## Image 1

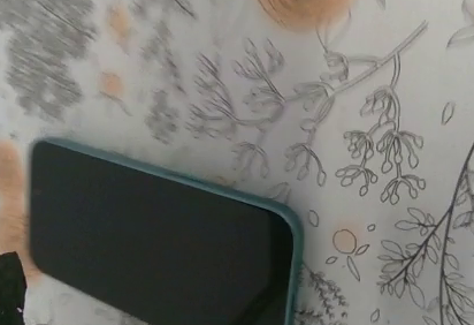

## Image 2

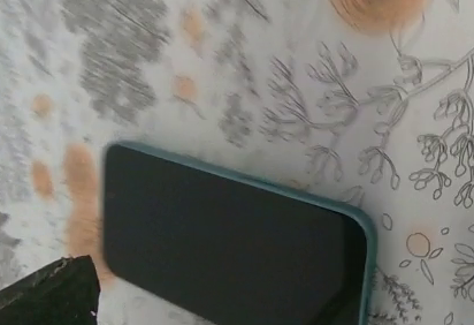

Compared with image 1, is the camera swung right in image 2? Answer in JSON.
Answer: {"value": "no"}
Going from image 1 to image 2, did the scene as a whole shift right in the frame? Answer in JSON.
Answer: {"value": "yes"}
